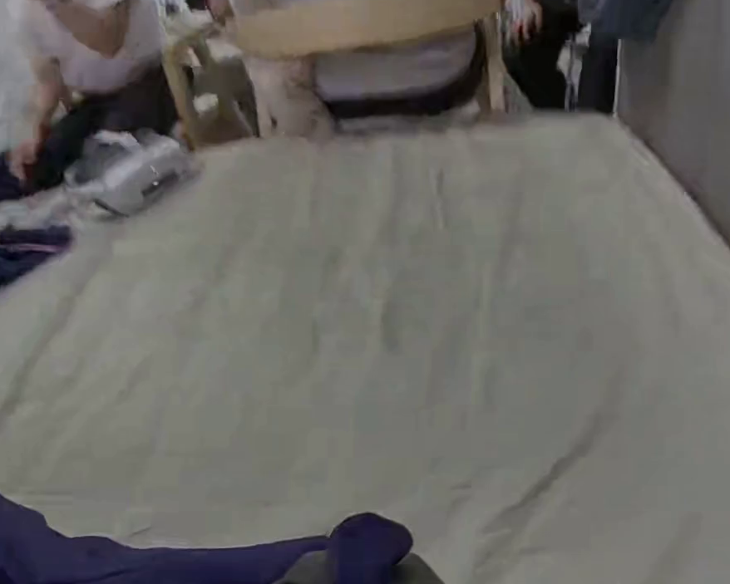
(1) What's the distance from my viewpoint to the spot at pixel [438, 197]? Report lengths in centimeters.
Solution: 61.2 centimeters.
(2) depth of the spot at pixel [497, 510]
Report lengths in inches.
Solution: 11.1 inches.
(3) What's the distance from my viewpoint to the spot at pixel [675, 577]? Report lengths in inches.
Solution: 8.6 inches.
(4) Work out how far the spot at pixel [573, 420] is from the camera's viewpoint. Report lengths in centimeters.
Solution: 32.5 centimeters.
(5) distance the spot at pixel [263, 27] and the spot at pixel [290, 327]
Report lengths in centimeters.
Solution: 59.1 centimeters.
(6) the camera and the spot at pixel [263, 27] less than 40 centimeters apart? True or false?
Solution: False.
